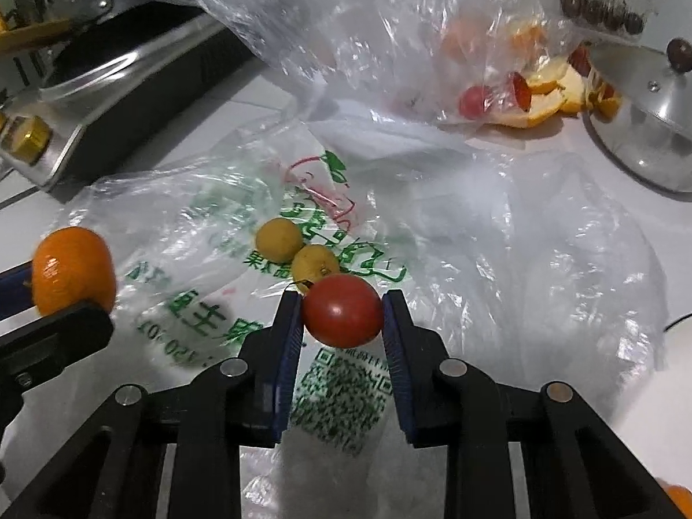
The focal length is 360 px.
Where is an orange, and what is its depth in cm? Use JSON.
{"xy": [72, 265], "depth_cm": 9.2}
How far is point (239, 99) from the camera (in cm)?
35.4
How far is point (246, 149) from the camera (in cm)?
22.5
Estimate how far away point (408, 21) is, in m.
0.226
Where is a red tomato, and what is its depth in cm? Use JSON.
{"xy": [341, 309], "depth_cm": 10.9}
